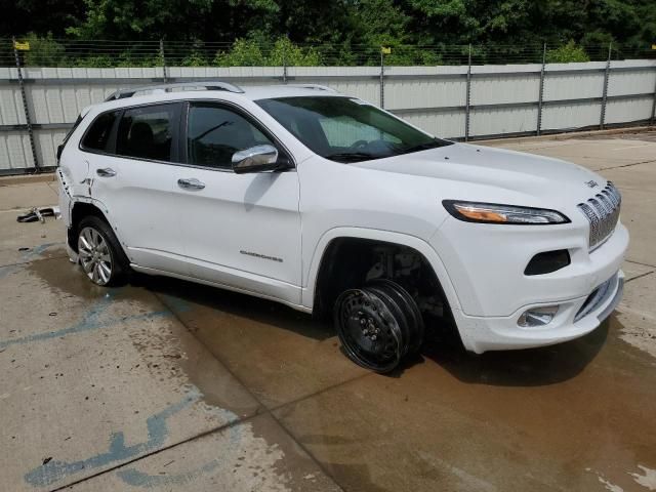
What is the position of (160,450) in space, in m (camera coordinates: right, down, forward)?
(-0.83, 1.01, 2.93)

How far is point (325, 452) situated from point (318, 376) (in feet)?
2.51

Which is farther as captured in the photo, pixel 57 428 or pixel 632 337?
pixel 632 337

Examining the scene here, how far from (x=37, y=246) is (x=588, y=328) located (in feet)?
19.4

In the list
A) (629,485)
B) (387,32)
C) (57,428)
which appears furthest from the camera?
(387,32)

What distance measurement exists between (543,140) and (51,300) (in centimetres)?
1581

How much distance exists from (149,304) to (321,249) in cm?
205

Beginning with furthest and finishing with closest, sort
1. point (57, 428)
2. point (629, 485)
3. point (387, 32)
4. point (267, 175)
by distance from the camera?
point (387, 32) → point (267, 175) → point (57, 428) → point (629, 485)

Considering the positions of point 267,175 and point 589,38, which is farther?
point 589,38

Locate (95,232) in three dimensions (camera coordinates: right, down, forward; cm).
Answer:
(-200, -12, 512)

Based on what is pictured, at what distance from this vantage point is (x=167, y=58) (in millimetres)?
15781

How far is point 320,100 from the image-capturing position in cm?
443

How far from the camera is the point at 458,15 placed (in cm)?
2370

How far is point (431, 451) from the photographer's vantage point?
288 centimetres

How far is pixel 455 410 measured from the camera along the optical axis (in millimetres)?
3232

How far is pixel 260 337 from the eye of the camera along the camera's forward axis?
418 cm

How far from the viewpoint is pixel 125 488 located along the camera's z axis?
2662mm

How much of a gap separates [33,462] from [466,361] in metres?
2.49

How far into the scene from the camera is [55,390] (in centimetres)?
353

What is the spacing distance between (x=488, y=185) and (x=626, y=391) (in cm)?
146

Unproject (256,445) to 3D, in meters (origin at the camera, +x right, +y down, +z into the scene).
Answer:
(-0.35, 0.99, 2.95)

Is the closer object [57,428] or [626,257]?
[57,428]

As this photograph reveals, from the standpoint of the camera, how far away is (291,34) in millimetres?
22359
